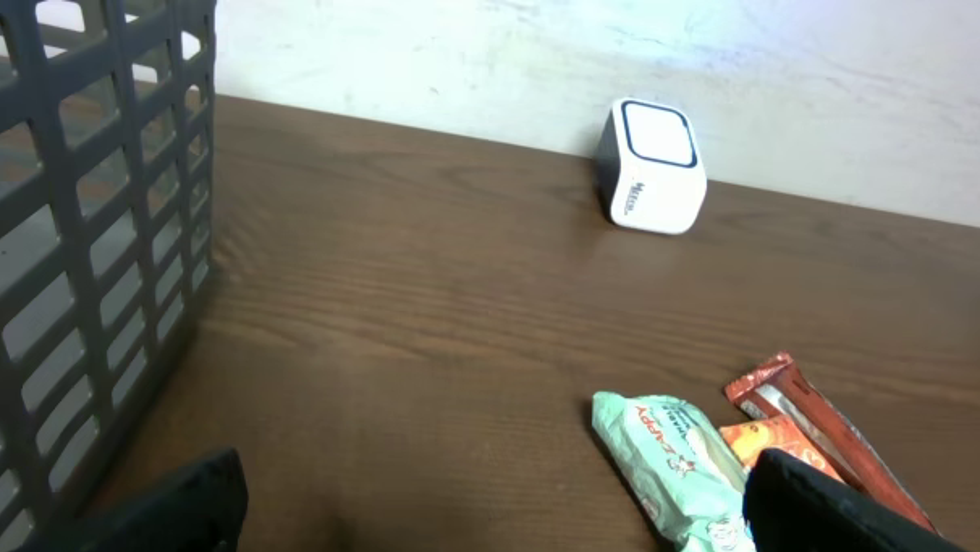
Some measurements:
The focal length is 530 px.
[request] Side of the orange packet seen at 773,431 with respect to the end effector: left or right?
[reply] right
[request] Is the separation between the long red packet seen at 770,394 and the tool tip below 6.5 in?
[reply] No
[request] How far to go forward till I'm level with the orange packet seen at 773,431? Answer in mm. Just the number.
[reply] 168
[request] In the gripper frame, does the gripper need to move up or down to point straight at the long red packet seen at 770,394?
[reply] down
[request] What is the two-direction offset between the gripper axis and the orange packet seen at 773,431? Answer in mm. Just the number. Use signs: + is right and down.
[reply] [165, 134]
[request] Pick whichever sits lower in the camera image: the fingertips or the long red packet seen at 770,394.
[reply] The fingertips
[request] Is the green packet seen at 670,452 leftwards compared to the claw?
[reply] No
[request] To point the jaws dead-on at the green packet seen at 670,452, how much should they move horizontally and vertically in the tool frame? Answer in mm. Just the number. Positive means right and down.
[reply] [90, 115]
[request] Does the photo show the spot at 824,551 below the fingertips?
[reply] Yes
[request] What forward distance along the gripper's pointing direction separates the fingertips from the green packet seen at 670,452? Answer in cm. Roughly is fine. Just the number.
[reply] 13
